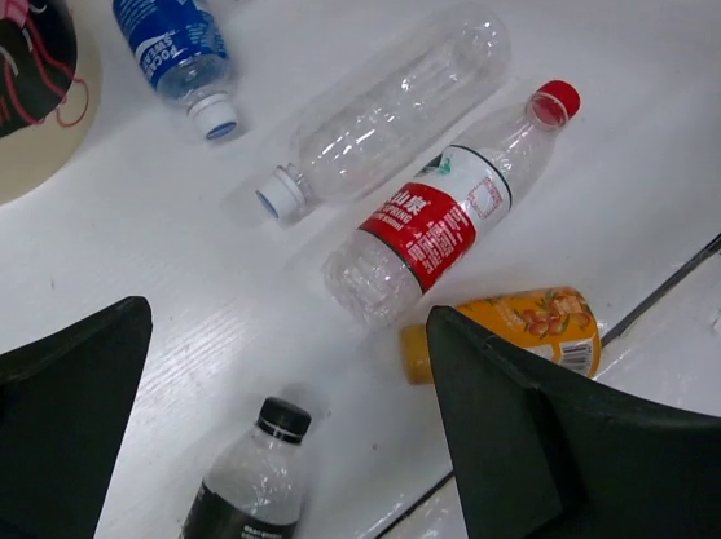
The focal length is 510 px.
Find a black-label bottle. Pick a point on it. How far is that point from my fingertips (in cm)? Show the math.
Where the fingertips would meet: pixel (285, 311), depth ≈ 14.9 cm
Black-label bottle: pixel (250, 489), depth ≈ 28.8 cm
Forward = object depth − fingertip depth = 28.8 − 14.9 = 13.9 cm
Right of the fingertips ≈ -2.6 cm
Down from the fingertips ≈ 11.7 cm
Straight-line distance = √(forward² + right² + down²) = √(13.9² + (-2.6)² + 11.7²) = 18.4 cm
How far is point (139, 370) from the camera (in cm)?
14.0
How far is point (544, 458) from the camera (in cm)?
7.5
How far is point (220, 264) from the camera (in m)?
0.37
